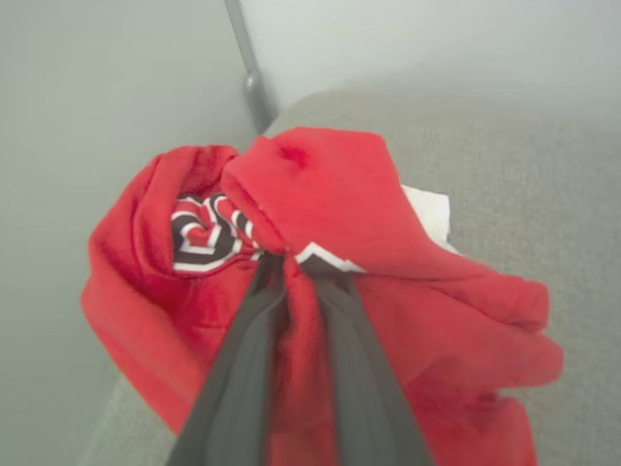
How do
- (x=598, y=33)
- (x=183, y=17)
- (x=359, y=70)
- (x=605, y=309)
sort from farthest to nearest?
1. (x=359, y=70)
2. (x=183, y=17)
3. (x=598, y=33)
4. (x=605, y=309)

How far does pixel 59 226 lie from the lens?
1.123 ft

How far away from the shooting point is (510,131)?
1.018 ft

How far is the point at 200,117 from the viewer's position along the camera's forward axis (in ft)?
1.549

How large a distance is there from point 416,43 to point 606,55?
0.217 meters

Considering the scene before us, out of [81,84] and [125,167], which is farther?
[125,167]

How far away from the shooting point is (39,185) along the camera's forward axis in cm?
31.2

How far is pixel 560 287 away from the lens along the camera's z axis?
8.57 inches

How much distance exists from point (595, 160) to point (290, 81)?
1.553 ft

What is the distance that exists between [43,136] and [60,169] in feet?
0.122

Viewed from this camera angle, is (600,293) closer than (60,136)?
Yes

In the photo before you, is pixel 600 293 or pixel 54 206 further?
pixel 54 206

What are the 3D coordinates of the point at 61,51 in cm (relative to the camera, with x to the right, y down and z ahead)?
(-24.0, -17.5, 29.3)

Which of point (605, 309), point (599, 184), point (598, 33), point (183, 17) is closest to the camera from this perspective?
point (605, 309)

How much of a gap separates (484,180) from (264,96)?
17.77 inches

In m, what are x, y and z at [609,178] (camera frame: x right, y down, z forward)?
(0.262, -0.048, 0.265)

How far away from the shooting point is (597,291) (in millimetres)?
213

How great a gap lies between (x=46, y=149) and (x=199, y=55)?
0.231m

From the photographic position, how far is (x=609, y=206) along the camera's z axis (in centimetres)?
24.8

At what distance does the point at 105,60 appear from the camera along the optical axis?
331 millimetres

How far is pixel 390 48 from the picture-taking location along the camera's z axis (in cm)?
44.0

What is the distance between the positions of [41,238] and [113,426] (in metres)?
0.214

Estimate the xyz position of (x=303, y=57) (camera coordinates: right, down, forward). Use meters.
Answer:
(-0.012, -0.294, 0.518)
